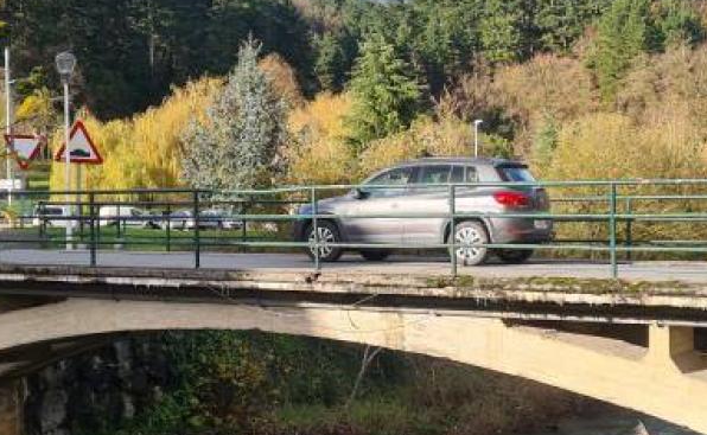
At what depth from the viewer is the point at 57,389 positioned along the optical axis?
62.5 ft

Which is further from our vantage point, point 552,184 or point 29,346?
point 29,346

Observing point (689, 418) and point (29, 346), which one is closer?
point (689, 418)

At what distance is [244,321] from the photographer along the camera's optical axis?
11843 mm

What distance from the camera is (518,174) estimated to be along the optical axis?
13220 millimetres

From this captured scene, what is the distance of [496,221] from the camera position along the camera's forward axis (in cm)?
1257

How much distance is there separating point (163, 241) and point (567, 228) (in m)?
7.94

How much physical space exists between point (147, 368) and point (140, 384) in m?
0.45

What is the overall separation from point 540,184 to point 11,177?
17870 millimetres

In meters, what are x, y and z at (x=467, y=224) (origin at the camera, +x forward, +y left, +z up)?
(12.97, -1.46, -0.09)

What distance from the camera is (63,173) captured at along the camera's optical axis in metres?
35.5

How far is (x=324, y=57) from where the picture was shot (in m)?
60.1

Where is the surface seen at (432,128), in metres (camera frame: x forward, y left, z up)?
(34.93, -2.71, 3.04)

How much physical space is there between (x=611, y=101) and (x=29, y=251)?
116 ft

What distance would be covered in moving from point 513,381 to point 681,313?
1581 cm

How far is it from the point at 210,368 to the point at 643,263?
36.9ft

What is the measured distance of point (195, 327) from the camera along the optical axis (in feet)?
40.4

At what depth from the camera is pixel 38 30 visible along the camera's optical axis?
177 feet

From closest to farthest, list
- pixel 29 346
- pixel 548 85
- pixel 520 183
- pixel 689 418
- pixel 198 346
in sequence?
1. pixel 689 418
2. pixel 520 183
3. pixel 29 346
4. pixel 198 346
5. pixel 548 85

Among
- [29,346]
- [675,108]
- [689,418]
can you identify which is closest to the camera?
[689,418]

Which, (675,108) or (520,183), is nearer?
(520,183)

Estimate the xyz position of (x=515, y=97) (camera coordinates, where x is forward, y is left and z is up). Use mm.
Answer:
(53760, -8575, 6336)

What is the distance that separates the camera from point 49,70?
52.6 metres
